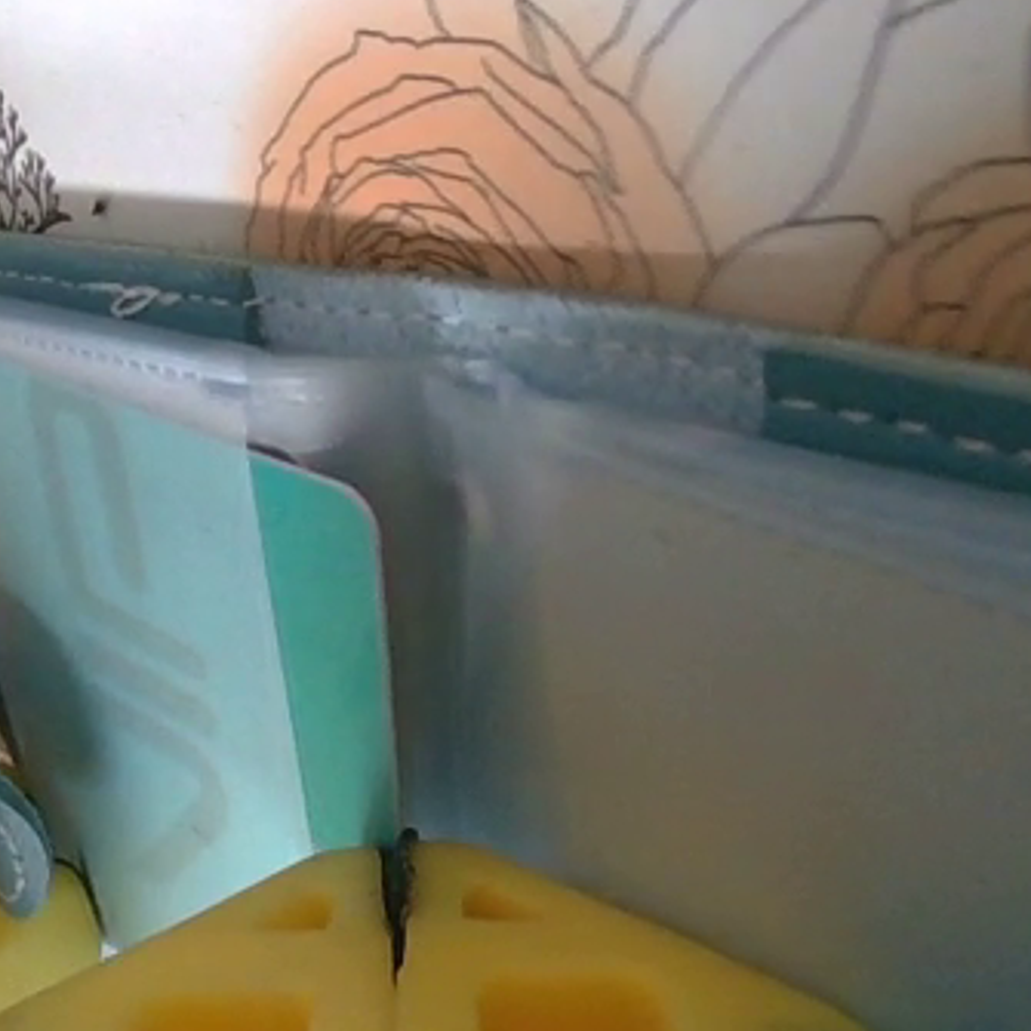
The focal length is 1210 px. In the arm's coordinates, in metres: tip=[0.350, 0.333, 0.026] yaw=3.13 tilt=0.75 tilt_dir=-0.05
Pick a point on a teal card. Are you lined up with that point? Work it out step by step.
Teal card: pixel (318, 666)
Going straight down, the gripper lands at: (488, 828)
Gap right in the image ≈ -0.006 m
Gap up in the image ≈ 0.020 m
Image right, in the arm's axes = (cos(yaw), sin(yaw)) = (cos(3.13), sin(3.13)) = (-1.000, 0.012)
Image up, in the arm's axes = (-sin(yaw), cos(yaw)) = (-0.012, -1.000)
Move = gap right × image right + gap up × image up = -0.006 × (-1.000, 0.012) + 0.020 × (-0.012, -1.000) = (0.006, -0.020) m
Target = tip + move = (0.350, 0.333) + (0.006, -0.020) = (0.356, 0.313) m
Length of the move = √(0.006² + (-0.020)²) = 0.021 m
Lined up (within 0.02 m)? 0.021 ≥ 0.02, so no
